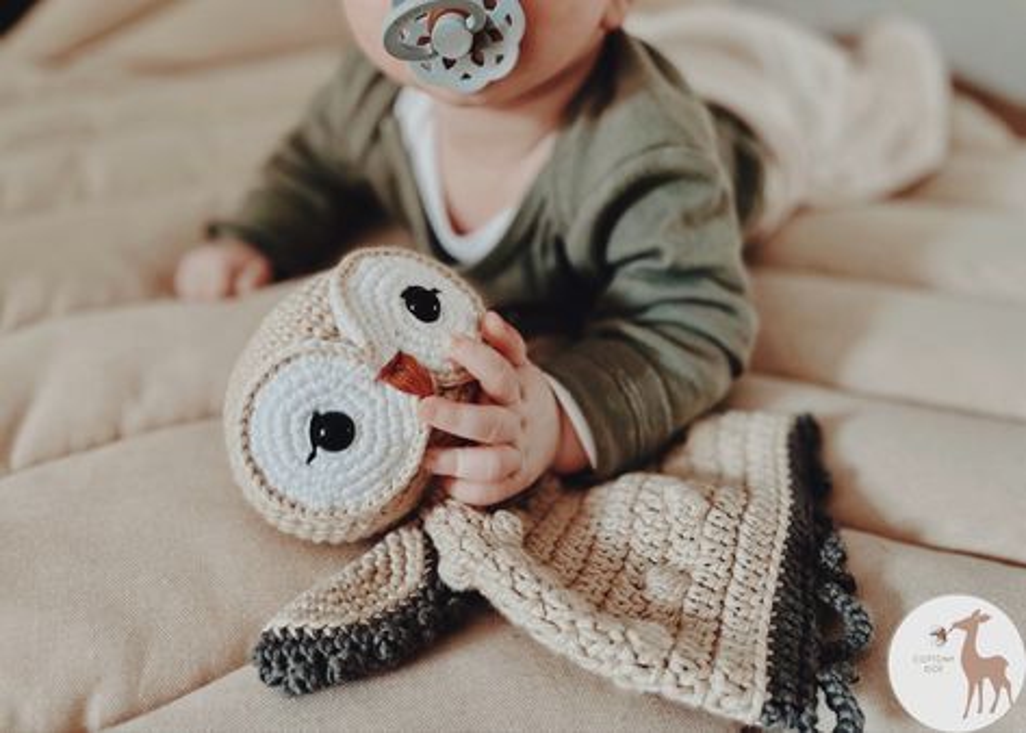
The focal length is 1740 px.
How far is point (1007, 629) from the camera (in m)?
0.550
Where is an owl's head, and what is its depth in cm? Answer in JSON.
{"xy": [345, 393], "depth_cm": 55.2}
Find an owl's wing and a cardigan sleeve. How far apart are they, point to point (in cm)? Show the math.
Owl's wing: pixel (361, 616), depth: about 53.9 cm
Cardigan sleeve: pixel (658, 304), depth: about 67.5 cm
Gap in the image plane: about 14.5 cm
Depth gap = 67.5 - 53.9 = 13.6 cm
Distance = sqrt(gap in the image plane^2 + depth gap^2) = sqrt(14.5^2 + 13.6^2) = 19.9 cm
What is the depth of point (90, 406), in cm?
65.7
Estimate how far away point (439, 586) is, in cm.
55.4
